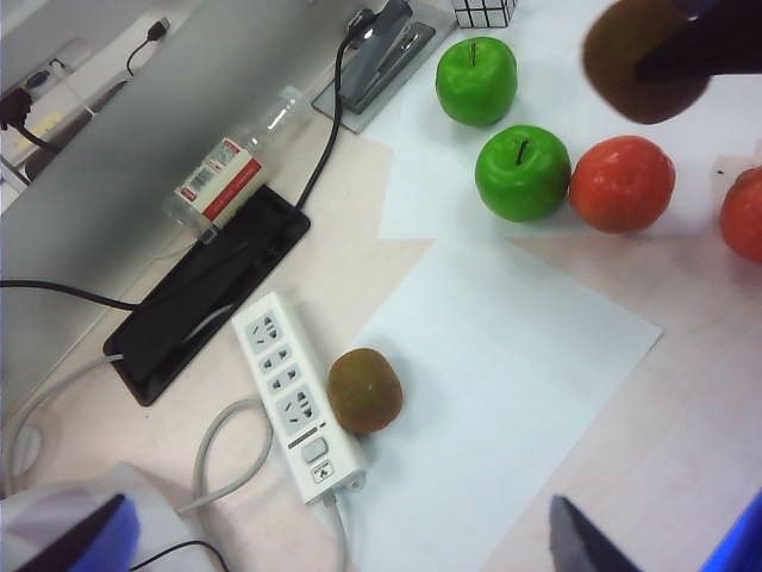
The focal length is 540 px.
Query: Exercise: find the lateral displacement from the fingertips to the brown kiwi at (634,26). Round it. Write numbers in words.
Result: right thirteen centimetres
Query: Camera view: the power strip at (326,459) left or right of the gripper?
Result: left
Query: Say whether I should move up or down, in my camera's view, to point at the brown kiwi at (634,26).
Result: up
